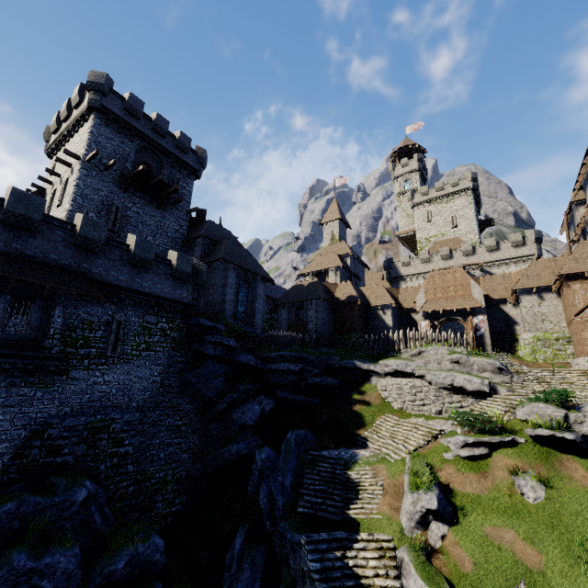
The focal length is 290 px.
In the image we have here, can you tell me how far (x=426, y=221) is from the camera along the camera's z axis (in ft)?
180

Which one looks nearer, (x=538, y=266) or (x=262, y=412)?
(x=262, y=412)

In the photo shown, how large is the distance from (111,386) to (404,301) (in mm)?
31681

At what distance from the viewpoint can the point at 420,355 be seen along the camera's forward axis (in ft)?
79.5

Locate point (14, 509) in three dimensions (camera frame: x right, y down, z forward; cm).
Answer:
(-1111, 856, 1168)

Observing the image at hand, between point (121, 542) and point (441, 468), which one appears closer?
point (121, 542)

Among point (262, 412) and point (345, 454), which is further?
point (262, 412)

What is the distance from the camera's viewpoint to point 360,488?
15.9 meters

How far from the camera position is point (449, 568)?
1154 cm

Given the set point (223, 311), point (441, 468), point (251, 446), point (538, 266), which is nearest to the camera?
point (441, 468)

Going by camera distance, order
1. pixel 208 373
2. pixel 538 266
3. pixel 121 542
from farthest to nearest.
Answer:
pixel 538 266 > pixel 208 373 > pixel 121 542

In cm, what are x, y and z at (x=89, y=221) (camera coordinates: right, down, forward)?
(-1159, -409, 1667)

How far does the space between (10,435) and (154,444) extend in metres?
7.09

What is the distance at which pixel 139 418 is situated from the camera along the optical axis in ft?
59.0

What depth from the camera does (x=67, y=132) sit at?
26.5 metres

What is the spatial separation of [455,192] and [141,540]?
6098 cm

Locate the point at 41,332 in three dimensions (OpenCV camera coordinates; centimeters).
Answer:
(-1312, 198, 1530)

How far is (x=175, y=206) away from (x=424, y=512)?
3016 centimetres

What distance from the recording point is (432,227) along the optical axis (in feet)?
177

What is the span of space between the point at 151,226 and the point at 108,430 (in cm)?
1740

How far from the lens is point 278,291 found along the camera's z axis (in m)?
51.9

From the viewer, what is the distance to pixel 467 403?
2144cm

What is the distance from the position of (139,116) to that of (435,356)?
32.9 meters
